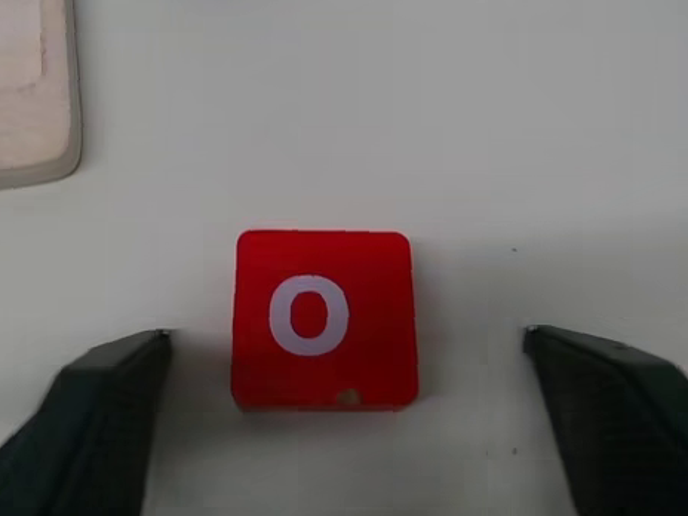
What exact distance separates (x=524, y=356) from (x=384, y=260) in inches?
1.38

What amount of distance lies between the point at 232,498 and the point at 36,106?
9.3cm

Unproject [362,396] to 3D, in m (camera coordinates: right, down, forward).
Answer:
(0.003, 0.024, 0.100)

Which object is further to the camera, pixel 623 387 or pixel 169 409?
pixel 169 409

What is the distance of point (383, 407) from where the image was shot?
0.10 metres

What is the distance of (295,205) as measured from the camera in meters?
0.13

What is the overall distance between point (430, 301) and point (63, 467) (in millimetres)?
79

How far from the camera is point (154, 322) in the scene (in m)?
0.11

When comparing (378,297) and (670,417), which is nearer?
(670,417)

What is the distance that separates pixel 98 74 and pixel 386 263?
0.08 metres

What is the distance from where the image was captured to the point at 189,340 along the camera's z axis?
0.11 metres

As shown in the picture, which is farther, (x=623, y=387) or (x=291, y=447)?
(x=291, y=447)

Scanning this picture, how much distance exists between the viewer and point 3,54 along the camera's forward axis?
0.421 ft

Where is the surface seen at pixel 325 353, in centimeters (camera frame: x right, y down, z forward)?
(-0.3, 1.7, 10.1)

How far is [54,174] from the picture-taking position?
0.12 meters

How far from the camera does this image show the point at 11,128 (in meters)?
0.12

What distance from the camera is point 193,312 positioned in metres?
0.11

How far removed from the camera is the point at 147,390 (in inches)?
3.38

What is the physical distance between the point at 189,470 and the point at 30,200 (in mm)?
65

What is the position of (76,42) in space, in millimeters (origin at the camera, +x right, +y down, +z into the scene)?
(-63, -51, 135)

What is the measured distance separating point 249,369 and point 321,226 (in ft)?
0.13
